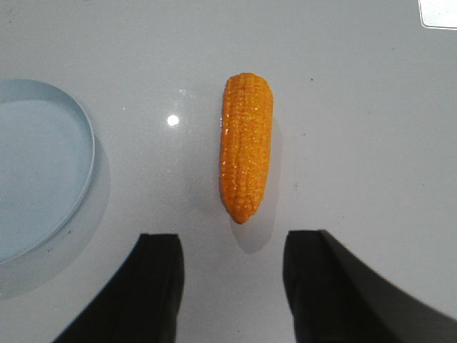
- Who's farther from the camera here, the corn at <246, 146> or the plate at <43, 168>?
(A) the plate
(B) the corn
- A
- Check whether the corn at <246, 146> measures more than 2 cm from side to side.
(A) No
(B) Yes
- B
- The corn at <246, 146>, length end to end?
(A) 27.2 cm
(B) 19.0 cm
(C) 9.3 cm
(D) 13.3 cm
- D
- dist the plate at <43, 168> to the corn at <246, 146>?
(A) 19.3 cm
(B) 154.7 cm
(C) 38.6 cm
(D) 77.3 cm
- A
